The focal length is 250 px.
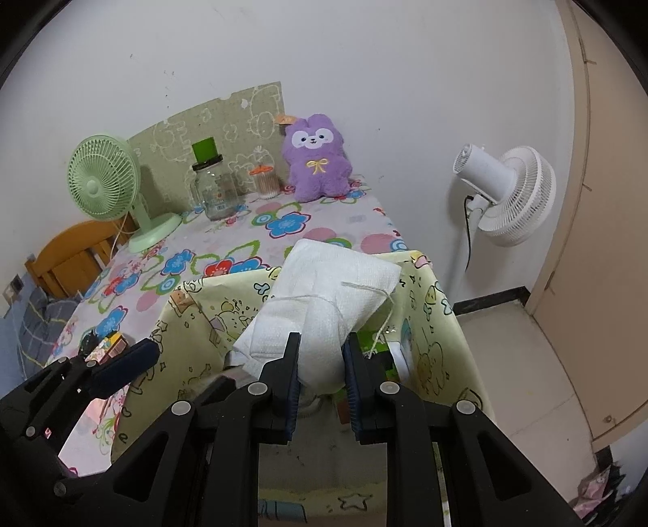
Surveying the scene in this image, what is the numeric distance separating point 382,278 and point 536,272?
1.293 metres

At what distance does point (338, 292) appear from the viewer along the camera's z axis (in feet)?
0.422

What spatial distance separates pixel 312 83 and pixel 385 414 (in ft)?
2.135

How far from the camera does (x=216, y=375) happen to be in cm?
19.7

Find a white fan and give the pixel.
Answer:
(510,195)

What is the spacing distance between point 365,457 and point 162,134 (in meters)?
0.780

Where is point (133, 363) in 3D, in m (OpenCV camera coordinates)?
(-0.110, 0.050, 0.109)

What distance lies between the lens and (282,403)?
0.073 meters

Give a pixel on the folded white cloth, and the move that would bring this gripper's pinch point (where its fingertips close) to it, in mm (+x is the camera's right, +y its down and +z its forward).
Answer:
(324, 292), offset (0, -29, -1)

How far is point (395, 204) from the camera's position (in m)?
0.694

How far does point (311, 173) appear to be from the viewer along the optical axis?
0.481m

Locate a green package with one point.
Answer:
(366, 337)

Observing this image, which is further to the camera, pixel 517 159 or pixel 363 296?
pixel 517 159

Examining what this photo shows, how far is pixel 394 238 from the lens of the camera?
360 millimetres

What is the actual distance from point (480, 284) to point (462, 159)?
68.7 cm

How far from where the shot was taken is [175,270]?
0.394 meters

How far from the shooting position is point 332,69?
0.446m

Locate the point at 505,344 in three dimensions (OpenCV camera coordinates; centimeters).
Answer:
(85.8, 31.1, 90.6)

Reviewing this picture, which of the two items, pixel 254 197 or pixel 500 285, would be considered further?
pixel 500 285

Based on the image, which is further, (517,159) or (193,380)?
(517,159)
